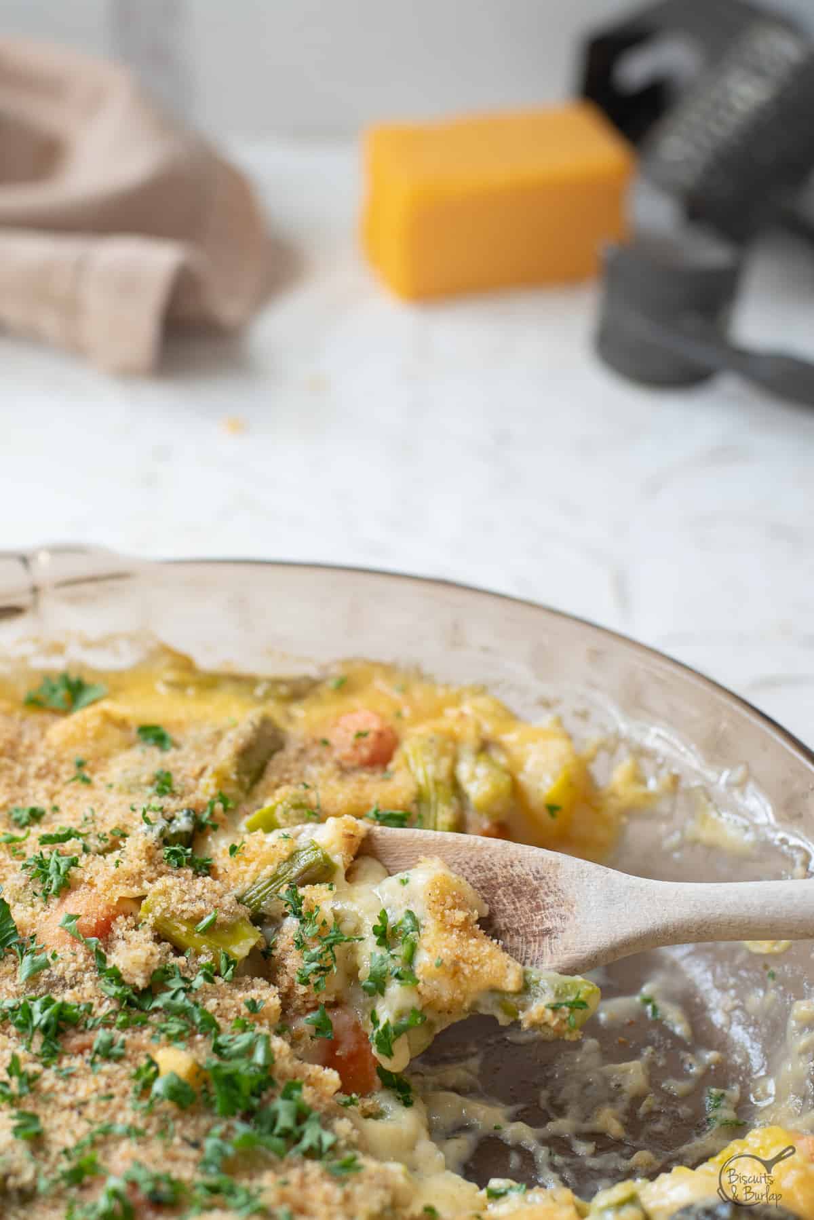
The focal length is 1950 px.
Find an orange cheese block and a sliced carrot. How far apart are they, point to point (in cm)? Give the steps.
Orange cheese block: pixel (494, 200), depth ≈ 65.1 cm
Sliced carrot: pixel (87, 914), depth ≈ 37.0 cm
Offset in the image plane ≈ 21.4 cm
Depth offset = 65.1 - 37.0 = 28.1 cm
Total distance = √(offset in the image plane² + depth offset²) = √(21.4² + 28.1²) = 35.3 cm
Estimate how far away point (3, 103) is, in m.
0.678
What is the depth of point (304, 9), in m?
0.752
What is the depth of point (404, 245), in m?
0.657
